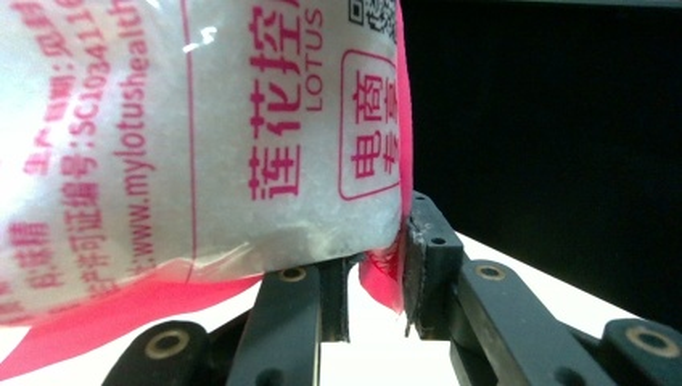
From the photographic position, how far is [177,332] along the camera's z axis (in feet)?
0.191

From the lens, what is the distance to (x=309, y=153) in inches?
2.52

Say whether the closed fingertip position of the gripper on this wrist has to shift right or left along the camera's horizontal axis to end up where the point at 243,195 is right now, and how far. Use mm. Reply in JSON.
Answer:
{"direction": "left", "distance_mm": 27}

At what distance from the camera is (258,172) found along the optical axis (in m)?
0.061

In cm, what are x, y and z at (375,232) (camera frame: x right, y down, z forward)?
(0.8, 0.9, 7.8)

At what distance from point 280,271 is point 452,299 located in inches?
1.48

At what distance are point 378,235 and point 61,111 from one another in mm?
61

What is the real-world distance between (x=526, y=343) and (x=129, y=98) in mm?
70

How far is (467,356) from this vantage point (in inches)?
2.82

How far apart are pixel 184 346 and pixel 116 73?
0.043 m

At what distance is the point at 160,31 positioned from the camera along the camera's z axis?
50mm

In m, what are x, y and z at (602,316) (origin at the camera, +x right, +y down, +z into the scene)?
(0.206, 0.097, 0.273)

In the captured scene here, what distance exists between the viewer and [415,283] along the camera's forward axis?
3.14 inches

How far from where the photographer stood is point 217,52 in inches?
2.03

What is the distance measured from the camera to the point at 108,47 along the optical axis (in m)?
0.050

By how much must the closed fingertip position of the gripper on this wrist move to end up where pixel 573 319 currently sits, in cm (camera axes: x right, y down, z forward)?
(16.9, 8.9, 15.3)

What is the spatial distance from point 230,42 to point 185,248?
0.036 m

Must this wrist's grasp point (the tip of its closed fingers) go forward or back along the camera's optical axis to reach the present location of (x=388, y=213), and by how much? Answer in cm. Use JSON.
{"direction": "back", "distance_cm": 3.5}

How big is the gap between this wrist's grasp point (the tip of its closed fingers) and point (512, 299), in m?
0.056

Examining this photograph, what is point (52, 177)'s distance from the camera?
52 millimetres

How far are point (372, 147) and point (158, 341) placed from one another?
5.1cm

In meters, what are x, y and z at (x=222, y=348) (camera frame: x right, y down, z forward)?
(-0.022, 0.028, 0.064)
